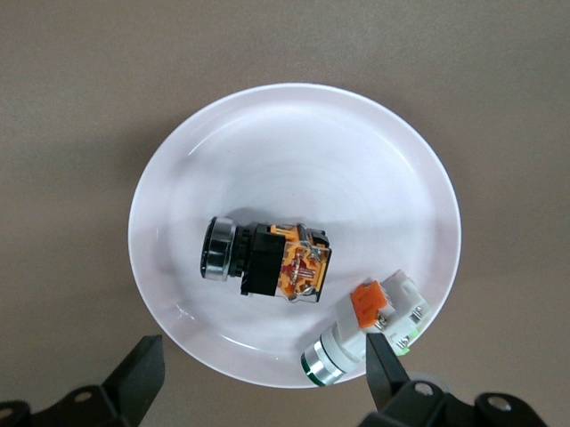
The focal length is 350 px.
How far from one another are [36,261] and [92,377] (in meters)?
0.09

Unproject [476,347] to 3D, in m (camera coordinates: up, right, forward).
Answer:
(-0.090, 0.129, 0.232)

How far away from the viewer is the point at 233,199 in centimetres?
19.8

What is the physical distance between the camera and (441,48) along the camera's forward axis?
17.4 centimetres

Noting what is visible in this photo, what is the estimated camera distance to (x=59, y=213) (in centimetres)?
20.5

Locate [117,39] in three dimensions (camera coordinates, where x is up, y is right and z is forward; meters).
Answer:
(0.090, -0.087, 0.174)

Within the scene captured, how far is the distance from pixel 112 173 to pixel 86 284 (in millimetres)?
78

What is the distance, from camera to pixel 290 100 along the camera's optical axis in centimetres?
17.6

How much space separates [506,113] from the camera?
184 mm

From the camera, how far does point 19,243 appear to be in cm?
21.1

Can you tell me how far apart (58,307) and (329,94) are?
0.713 ft

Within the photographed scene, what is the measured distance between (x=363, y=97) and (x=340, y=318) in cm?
12.6

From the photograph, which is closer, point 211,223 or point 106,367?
point 211,223

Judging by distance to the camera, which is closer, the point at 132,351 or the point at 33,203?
the point at 132,351

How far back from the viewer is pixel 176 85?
181mm

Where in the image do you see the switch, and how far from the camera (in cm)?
[267, 260], 17.9 cm

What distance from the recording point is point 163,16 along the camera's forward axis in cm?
17.0

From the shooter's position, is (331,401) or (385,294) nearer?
(385,294)
